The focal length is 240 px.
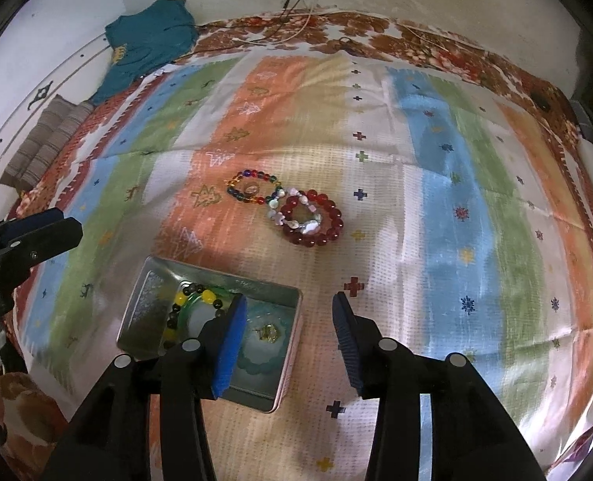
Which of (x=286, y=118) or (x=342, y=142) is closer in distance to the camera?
(x=342, y=142)

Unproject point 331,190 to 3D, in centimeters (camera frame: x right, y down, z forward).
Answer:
(4.2, -6.0, 28.2)

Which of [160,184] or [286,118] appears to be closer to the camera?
[160,184]

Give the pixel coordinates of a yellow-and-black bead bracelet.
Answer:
(181,297)

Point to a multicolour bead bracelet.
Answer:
[251,174]

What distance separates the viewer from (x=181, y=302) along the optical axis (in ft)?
0.73

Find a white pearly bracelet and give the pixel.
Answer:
[309, 225]

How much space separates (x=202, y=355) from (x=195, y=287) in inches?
6.47

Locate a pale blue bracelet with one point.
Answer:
(263,362)

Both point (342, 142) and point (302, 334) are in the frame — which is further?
point (342, 142)

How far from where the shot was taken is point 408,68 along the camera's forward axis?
44.9 cm

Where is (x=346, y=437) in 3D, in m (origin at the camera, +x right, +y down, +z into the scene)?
(0.043, 0.165, 0.148)

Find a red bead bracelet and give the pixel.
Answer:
(335,225)

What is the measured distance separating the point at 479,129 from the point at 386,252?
1.246 feet

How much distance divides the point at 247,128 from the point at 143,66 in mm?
643

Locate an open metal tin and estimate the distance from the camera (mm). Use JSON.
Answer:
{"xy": [157, 276], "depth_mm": 192}

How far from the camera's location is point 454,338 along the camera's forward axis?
192mm

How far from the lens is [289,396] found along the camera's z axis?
17.8 centimetres

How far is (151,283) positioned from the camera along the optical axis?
0.19 meters

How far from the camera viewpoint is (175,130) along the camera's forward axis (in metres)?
0.36

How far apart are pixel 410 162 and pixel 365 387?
0.30 meters

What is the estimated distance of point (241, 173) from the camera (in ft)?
0.99

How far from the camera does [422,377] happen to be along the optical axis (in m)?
0.06
